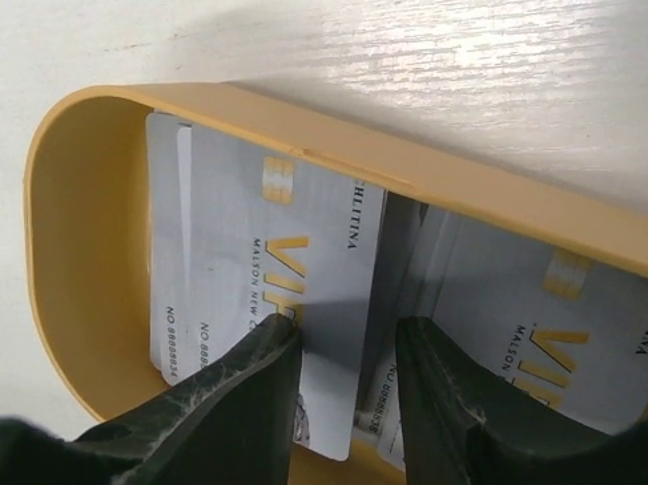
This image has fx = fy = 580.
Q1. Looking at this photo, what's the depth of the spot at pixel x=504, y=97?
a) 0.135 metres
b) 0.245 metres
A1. a

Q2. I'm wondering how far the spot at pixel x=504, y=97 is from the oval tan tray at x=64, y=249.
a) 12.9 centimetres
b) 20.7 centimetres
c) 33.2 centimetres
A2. a

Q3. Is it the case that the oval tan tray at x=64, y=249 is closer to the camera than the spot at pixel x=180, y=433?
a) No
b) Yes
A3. a

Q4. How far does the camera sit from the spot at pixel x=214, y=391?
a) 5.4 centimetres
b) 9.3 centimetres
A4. b

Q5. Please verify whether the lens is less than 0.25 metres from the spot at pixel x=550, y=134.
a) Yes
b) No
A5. a

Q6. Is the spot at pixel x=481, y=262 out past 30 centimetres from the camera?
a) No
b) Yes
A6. a

